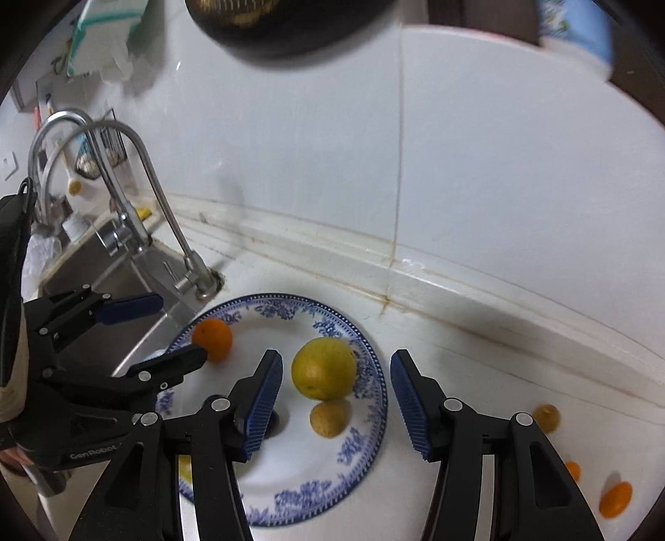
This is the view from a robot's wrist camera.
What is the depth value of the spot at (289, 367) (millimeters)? 209 mm
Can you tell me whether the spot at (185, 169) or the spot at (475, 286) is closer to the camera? the spot at (475, 286)
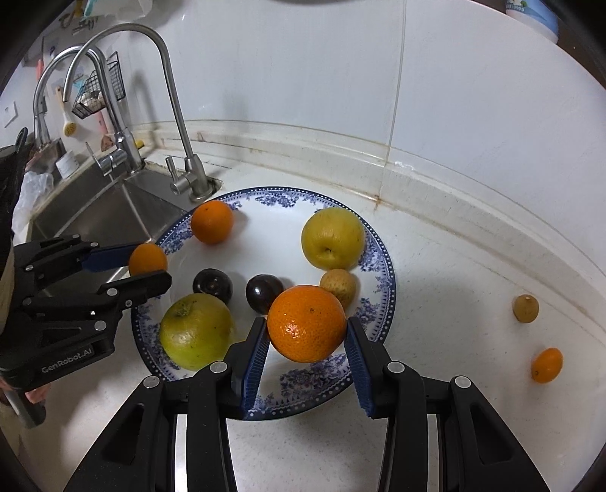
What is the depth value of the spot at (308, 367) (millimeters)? 131 mm
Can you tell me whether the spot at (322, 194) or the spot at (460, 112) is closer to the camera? the spot at (460, 112)
